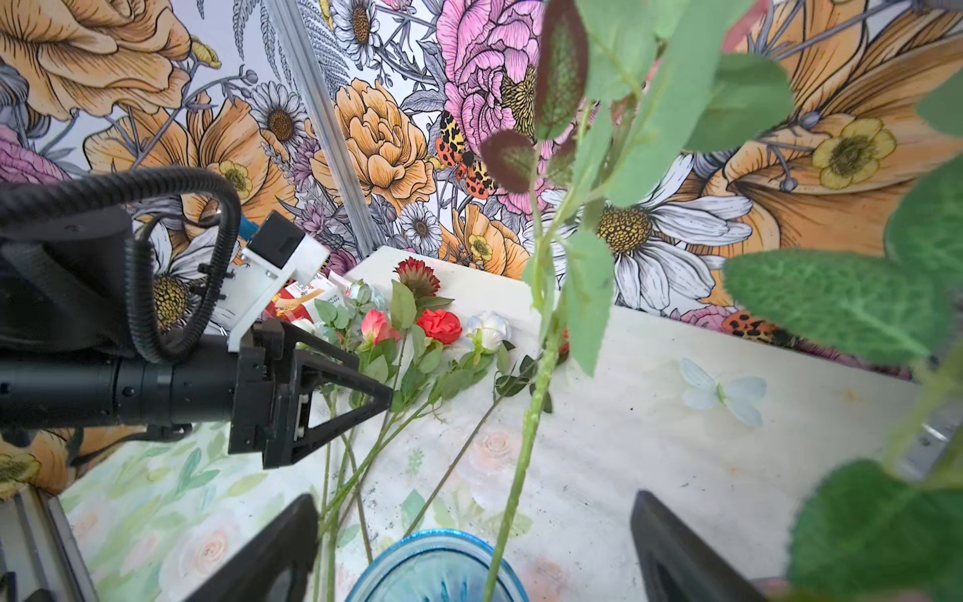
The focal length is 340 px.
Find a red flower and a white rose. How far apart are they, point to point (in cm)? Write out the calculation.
Red flower: pixel (439, 322), depth ≈ 56.6 cm
White rose: pixel (486, 322), depth ≈ 54.6 cm
Gap in the image plane ≈ 7.8 cm
Depth gap = 56.6 − 54.6 = 2.0 cm
Straight-line distance = √(gap in the image plane² + depth gap²) = √(7.8² + 2.0²) = 8.1 cm
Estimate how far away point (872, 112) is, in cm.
33.9
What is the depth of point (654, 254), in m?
0.540
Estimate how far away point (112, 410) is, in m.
0.183
